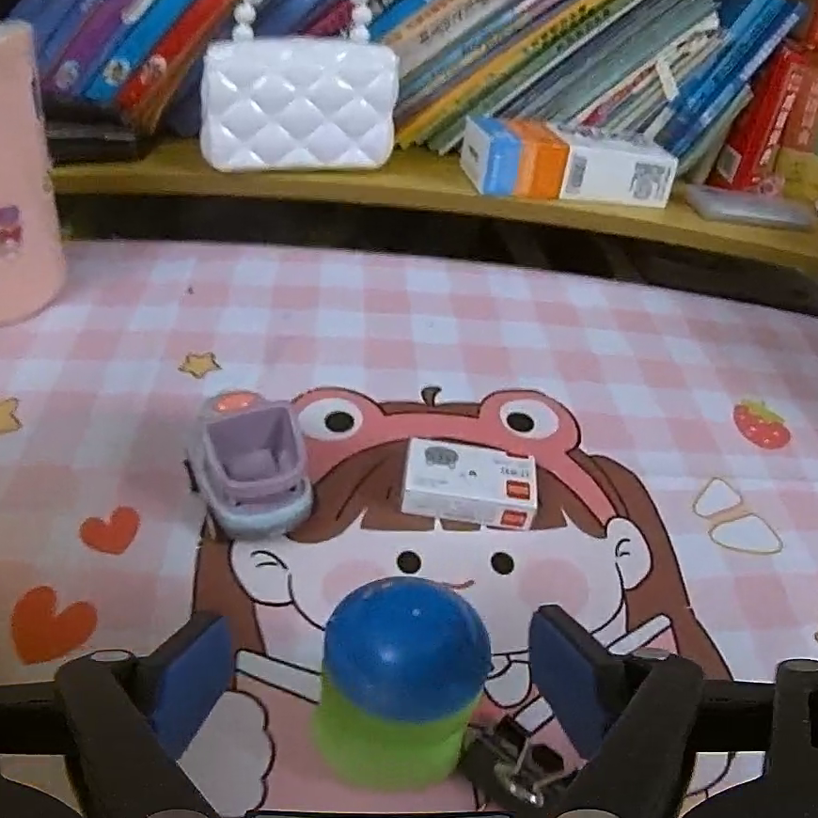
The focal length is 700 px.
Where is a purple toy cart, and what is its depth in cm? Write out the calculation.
Location: (251, 476)
Edges: (239, 405), (260, 538)
Apparent span = √((260 - 239)² + (538 - 405)²) = 135 px
Actual span ≈ 4.9 cm
Depth = focal length × actual span / apparent span = 700 × 4.9 / 135 = 25.4 cm
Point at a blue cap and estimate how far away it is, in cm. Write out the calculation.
Location: (397, 688)
Edges: (324, 640), (490, 659)
Apparent span = √((490 - 324)² + (659 - 640)²) = 167 px
Actual span ≈ 4.1 cm
Depth = focal length × actual span / apparent span = 700 × 4.1 / 167 = 17.2 cm
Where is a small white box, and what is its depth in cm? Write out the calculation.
Location: (469, 497)
Edges: (404, 476), (537, 494)
Apparent span = √((537 - 404)² + (494 - 476)²) = 134 px
Actual span ≈ 5.4 cm
Depth = focal length × actual span / apparent span = 700 × 5.4 / 134 = 28.2 cm
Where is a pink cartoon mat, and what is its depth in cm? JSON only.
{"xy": [571, 330], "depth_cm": 39.6}
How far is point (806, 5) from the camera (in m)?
0.40
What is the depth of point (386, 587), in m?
0.17
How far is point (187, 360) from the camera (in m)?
0.34
